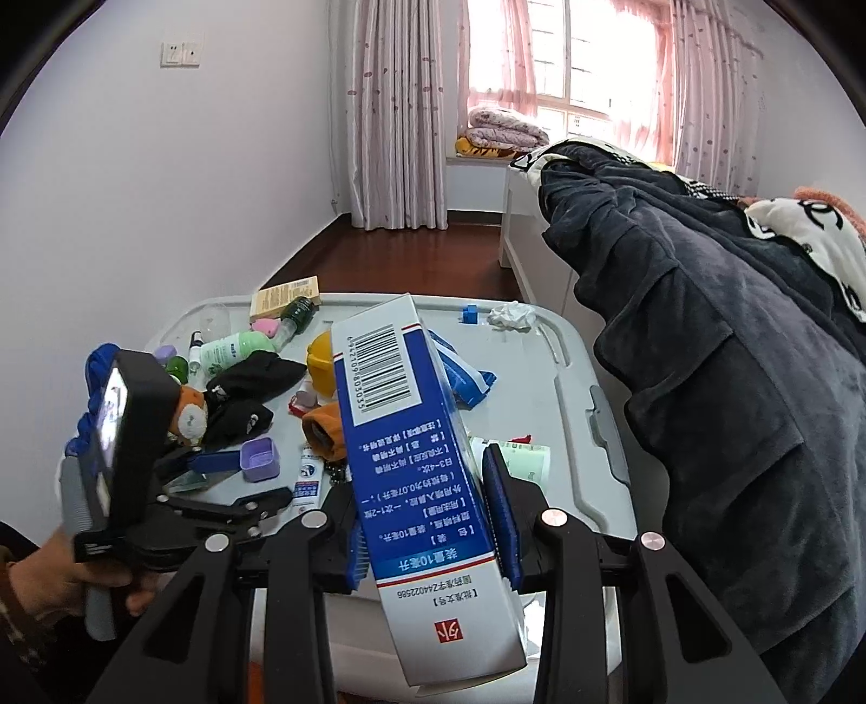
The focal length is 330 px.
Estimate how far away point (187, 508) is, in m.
0.143
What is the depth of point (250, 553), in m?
0.069
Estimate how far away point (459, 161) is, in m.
1.665
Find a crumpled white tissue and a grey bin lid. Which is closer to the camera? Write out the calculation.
Crumpled white tissue: at (512, 315), depth ≈ 39.6 cm
Grey bin lid: at (574, 390), depth ≈ 31.9 cm
Depths: 31.9 < 39.6
Answer: grey bin lid
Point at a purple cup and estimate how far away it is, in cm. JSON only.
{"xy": [261, 459], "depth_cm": 25.2}
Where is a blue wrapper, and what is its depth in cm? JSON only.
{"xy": [466, 379], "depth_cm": 31.1}
